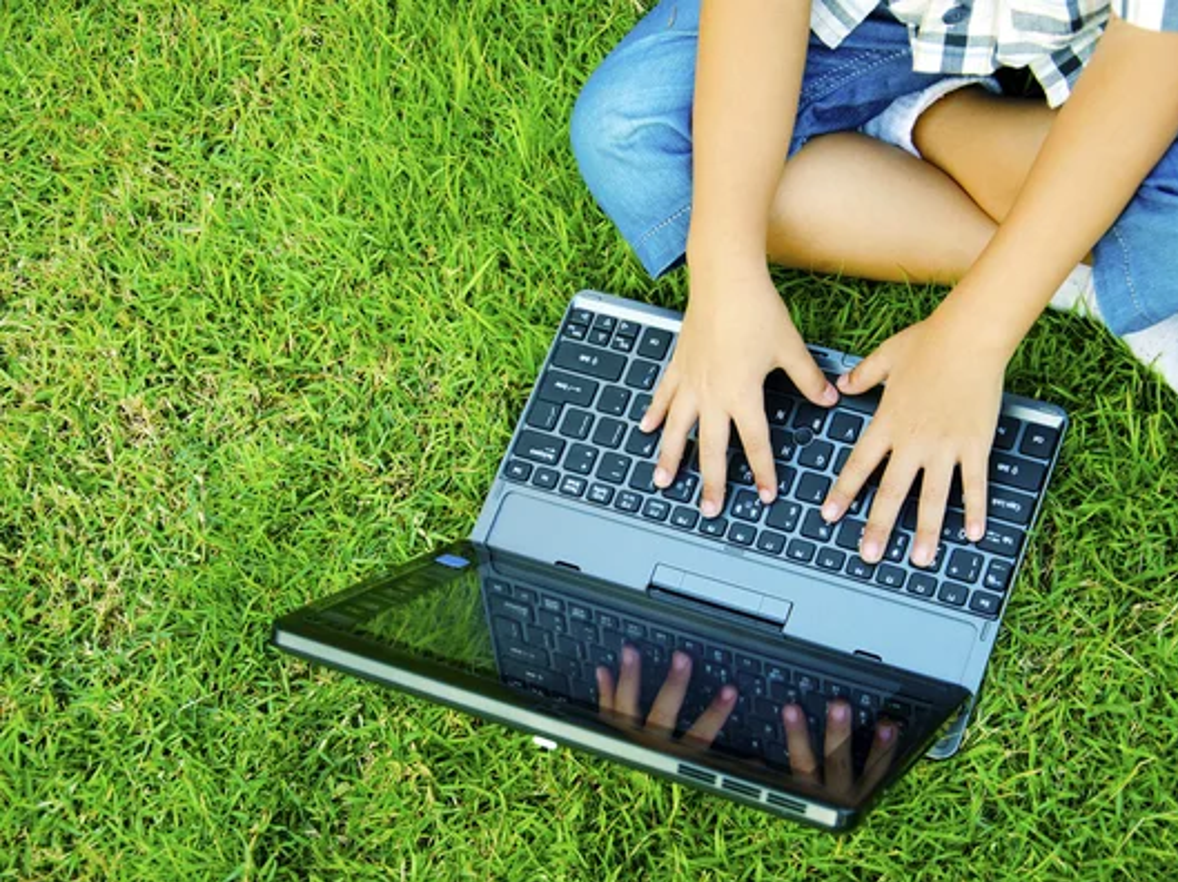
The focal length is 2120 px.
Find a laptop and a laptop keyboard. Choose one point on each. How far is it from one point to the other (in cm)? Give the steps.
Laptop: pixel (700, 593), depth ≈ 111.8 cm
Laptop keyboard: pixel (807, 468), depth ≈ 112.6 cm
Difference across the image ≈ 8.7 cm
Depth difference = 112.6 − 111.8 = 0.8 cm
Straight-line distance = √(difference across the image² + depth difference²) = √(8.7² + 0.8²) = 8.7 cm
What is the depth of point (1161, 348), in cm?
117.0
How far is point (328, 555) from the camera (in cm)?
125.3
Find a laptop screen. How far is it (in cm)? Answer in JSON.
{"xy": [629, 678], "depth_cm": 101.0}
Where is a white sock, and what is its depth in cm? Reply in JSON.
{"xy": [1159, 344], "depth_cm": 117.1}
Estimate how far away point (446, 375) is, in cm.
127.2
